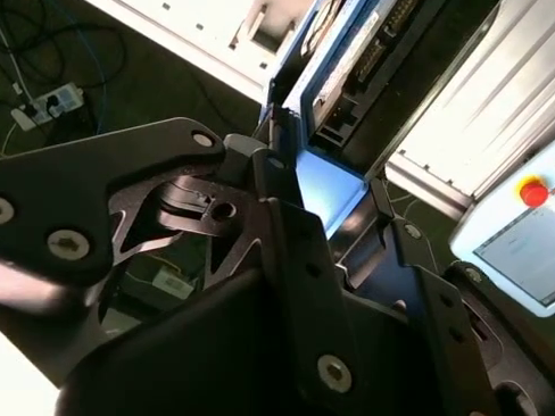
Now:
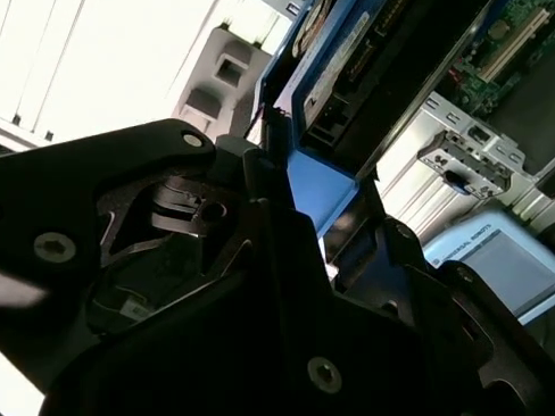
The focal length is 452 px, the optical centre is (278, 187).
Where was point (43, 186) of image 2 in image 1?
on the gripper
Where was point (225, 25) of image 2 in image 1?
out of view
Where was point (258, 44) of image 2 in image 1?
out of view
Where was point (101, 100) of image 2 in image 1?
out of view
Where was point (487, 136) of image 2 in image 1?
out of view
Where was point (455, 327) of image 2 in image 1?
on the gripper
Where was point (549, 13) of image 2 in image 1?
out of view
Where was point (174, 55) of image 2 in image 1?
out of view
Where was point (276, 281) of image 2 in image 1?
on the gripper
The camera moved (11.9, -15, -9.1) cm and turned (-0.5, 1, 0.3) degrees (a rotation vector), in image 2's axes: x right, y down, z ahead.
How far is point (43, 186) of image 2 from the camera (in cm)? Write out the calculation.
In image 1: it moves with the camera, so can't triangulate
Depth ≈ 7.6 cm
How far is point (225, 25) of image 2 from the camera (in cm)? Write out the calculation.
In image 1: out of view, so can't triangulate
Depth ≈ 47.4 cm
